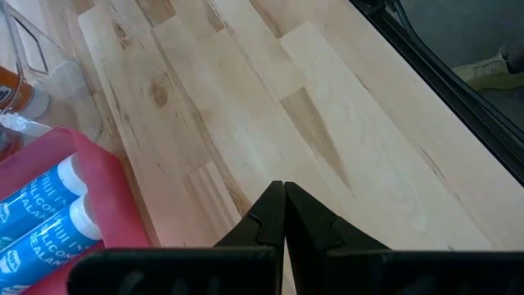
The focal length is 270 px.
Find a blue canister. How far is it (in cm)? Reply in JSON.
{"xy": [66, 234], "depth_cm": 25.3}
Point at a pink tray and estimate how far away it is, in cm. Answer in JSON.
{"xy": [62, 142], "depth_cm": 27.1}
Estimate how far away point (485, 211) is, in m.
0.234
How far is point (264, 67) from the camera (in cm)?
31.8
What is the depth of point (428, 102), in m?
0.271
